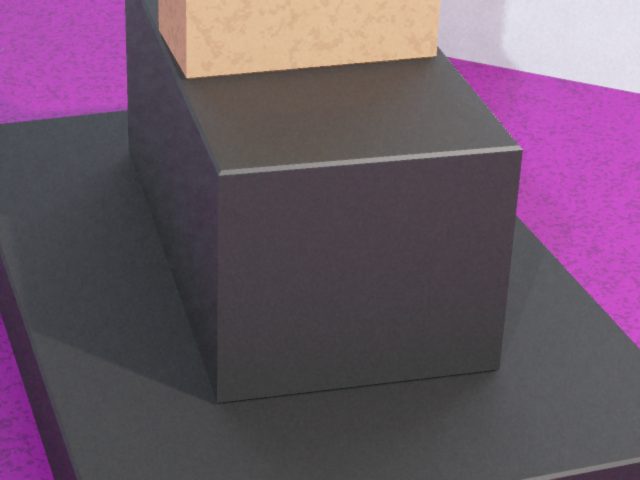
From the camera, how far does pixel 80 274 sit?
1.415ft

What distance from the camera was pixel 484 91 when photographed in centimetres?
60.8

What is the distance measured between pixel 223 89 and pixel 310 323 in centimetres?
6.1

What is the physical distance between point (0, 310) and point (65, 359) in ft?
0.228

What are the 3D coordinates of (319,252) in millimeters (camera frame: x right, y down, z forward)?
(0, 3, 367)

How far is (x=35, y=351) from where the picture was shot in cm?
39.9

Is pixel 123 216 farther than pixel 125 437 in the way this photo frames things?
Yes

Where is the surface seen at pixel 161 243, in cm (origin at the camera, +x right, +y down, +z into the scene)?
(-4.3, 0.1, 44.5)

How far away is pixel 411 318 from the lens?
0.383m

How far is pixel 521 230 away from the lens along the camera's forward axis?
0.461m

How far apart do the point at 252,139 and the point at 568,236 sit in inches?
6.88

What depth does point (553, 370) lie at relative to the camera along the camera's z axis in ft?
1.309

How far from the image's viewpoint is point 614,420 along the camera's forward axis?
1.251 feet

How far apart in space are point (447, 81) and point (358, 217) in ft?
0.171

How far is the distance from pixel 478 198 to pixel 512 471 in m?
0.062

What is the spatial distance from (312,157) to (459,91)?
0.172 ft

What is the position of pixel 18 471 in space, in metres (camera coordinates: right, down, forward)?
(-0.074, 0.057, 0.398)

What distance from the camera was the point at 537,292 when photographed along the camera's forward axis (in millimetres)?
431

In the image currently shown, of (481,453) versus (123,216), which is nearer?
(481,453)

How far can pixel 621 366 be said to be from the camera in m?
0.402
